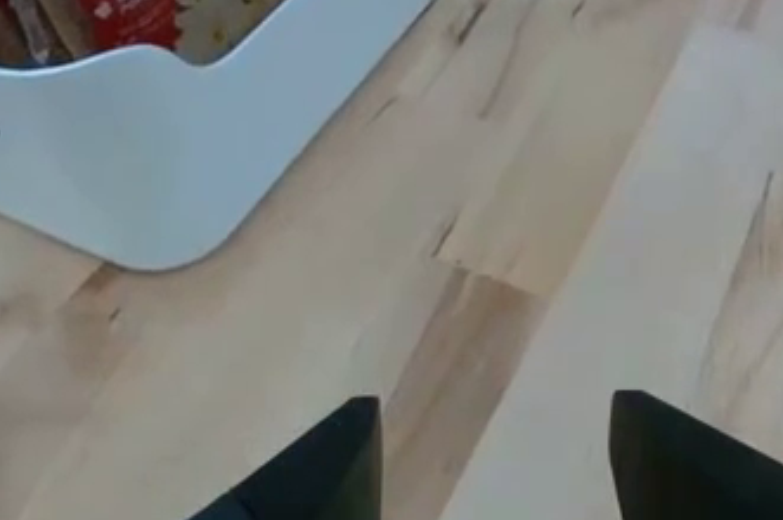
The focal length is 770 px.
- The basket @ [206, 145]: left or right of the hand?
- left
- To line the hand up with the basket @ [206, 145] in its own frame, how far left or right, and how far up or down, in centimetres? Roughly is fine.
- left by 7 cm, then up by 2 cm
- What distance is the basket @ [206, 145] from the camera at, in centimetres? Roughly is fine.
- 21 cm
